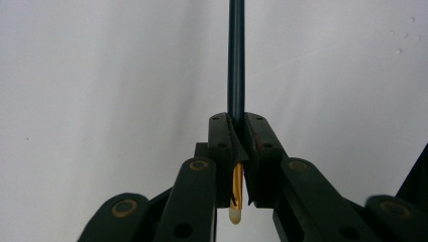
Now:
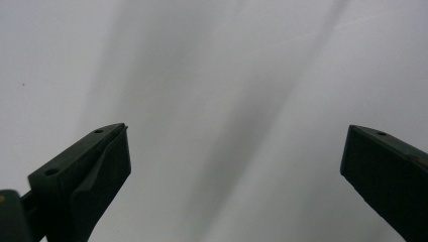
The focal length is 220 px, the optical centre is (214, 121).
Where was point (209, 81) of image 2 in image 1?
[185, 118]
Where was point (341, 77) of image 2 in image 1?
[293, 102]
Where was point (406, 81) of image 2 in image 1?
[346, 100]
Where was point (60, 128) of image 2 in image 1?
[65, 172]
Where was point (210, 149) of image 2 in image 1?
hidden
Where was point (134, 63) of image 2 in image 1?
[121, 111]
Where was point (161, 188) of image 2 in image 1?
hidden
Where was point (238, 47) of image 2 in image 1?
[205, 89]
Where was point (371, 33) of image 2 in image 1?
[312, 65]
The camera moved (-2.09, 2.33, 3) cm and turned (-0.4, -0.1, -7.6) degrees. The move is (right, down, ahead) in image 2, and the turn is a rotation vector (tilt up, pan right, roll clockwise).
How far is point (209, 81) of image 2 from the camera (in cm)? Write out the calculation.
Same point in image 1: (185, 118)
Lens distortion: small
With the camera's turn undone = (185, 118) rotated by (0.4, 0.1, 7.6) degrees = (186, 113)
Parallax in y = 113 - 81 = 32 px
Pixels from centre = 113 - 121 = -8 px
Depth = (focal length · move down - pixels from centre · move ahead) / parallax = (220 · 2.33 - (-8) · 3) / 32 = (512.6 - (-24)) / 32 = 536.6 / 32 = 16.8 cm
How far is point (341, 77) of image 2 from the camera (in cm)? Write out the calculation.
Same point in image 1: (293, 102)
Lens distortion: small
With the camera's turn undone = (293, 102) rotated by (0.4, 0.1, 7.6) degrees = (295, 111)
Parallax in x = 295 - 341 = -46 px
Pixels from centre = 295 - 214 = 81 px
Depth = (focal length · move right - pixels from centre · move ahead) / parallax = (220 · (-2.09) - 81 · 3) / (-46) = (-459.8 - 243) / (-46) = -702.8 / (-46) = 15.3 cm
